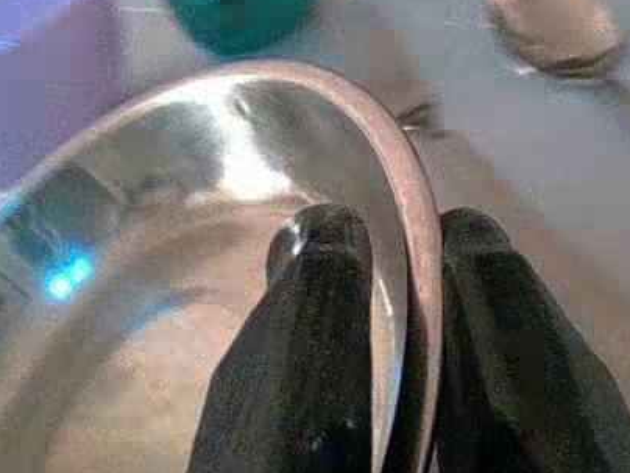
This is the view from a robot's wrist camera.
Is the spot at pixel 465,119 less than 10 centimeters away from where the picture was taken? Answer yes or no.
No
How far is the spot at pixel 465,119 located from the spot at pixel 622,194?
About 5.6 centimeters
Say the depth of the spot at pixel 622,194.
About 14.7 centimeters
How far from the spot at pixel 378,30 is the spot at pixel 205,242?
About 13.0 centimeters
